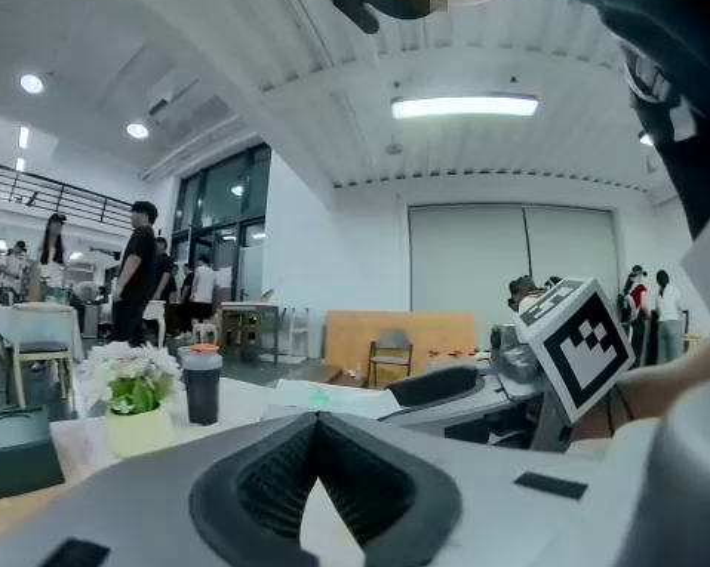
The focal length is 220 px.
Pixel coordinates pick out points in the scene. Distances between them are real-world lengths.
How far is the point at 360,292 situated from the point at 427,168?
76.39 inches

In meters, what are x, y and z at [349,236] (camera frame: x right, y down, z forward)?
(-0.079, -0.712, 3.346)

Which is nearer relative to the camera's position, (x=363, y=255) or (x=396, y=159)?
(x=396, y=159)

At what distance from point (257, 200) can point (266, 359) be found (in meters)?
3.268

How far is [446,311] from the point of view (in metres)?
3.086

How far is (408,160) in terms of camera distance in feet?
8.982

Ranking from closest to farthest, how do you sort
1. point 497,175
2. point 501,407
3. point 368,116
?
point 501,407
point 368,116
point 497,175

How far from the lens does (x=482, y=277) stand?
119.40 inches

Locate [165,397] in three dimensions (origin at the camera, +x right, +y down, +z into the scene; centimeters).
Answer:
(-33.7, 20.8, 28.5)

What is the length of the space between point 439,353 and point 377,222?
1.966 meters

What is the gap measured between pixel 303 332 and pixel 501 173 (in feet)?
11.691

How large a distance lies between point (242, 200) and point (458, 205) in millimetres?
4050

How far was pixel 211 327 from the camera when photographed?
2.867 m

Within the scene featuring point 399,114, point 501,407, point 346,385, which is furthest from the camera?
point 346,385

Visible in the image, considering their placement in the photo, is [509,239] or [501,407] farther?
[509,239]

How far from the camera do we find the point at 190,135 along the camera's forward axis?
4.002 m

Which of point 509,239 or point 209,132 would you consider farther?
point 209,132

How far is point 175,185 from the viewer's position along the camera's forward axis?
15.545 ft

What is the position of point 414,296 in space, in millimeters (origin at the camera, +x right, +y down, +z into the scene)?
(846, 183, 3207)

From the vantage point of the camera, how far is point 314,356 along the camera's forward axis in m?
3.102

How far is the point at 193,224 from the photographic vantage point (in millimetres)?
4547

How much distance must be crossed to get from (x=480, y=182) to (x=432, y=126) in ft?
4.216

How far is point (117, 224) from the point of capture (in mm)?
3774
